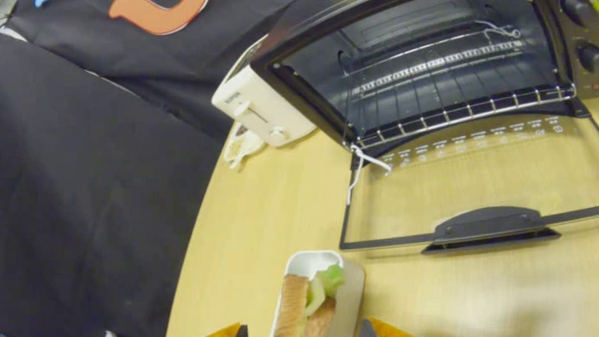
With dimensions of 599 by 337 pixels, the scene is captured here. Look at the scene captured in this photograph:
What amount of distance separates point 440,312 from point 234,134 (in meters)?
0.61

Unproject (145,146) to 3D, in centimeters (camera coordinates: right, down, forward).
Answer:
(-48.0, -9.9, 76.7)

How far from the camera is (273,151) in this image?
0.51 meters

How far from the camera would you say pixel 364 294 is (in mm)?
223

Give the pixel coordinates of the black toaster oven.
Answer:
(571, 32)

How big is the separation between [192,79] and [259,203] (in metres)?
0.53

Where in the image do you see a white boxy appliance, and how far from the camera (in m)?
(261, 105), 0.395 m

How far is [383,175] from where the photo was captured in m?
0.31

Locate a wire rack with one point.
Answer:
(459, 109)

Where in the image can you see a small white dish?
(348, 307)

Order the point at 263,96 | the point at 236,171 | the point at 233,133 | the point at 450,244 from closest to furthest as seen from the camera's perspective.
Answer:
the point at 450,244 → the point at 263,96 → the point at 236,171 → the point at 233,133

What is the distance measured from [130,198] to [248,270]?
575mm

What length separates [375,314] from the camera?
0.664 feet

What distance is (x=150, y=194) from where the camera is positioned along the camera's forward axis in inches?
29.74

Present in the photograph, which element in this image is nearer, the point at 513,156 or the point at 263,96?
the point at 513,156

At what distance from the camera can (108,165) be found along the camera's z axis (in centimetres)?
68.0

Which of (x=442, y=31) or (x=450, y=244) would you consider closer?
(x=450, y=244)

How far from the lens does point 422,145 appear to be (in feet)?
0.98

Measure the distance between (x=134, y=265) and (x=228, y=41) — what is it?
770 mm

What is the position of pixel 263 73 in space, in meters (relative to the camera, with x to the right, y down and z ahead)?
(-0.033, -0.104, 0.244)

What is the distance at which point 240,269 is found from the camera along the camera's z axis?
14.20 inches
